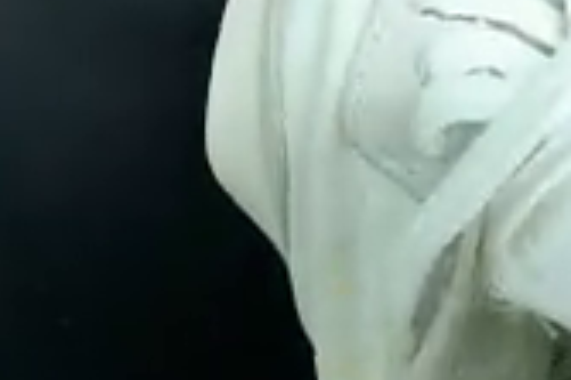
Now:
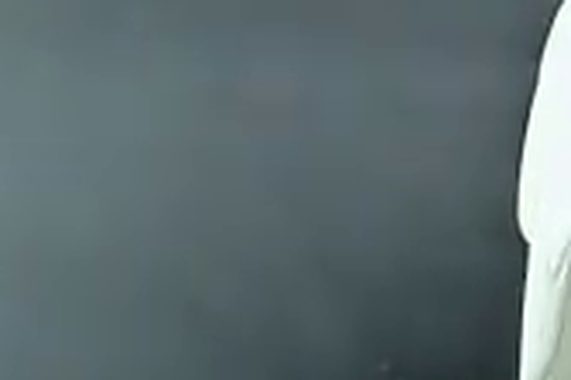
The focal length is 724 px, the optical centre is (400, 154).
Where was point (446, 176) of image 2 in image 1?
[147, 108]
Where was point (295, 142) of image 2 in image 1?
out of view
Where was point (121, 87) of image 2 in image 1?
out of view
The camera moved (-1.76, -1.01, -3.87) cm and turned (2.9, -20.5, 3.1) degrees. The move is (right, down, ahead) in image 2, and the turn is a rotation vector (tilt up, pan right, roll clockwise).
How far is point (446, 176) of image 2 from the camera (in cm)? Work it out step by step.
In image 1: (147, 108)
Lens distortion: too large to triangulate
Depth ≈ 30.4 cm
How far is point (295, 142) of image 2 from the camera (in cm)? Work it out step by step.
In image 1: out of view, so can't triangulate
Depth ≈ 33.1 cm
